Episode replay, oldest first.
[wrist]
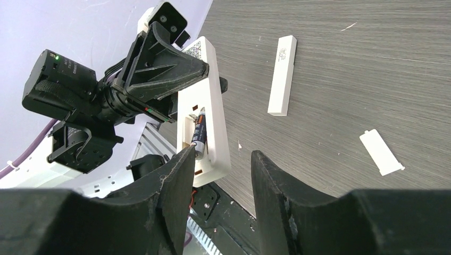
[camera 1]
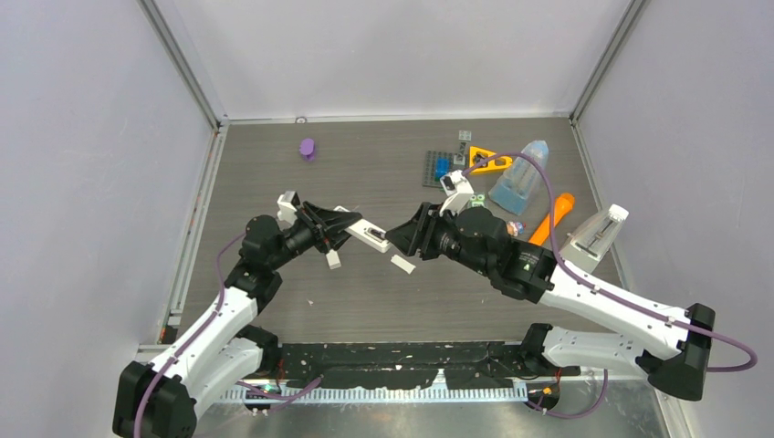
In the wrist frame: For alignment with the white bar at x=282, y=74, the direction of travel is right.
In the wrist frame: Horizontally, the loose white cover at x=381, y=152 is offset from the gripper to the right.
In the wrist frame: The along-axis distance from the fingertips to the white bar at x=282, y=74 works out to 0.26 m.
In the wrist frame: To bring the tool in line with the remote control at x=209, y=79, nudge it left.
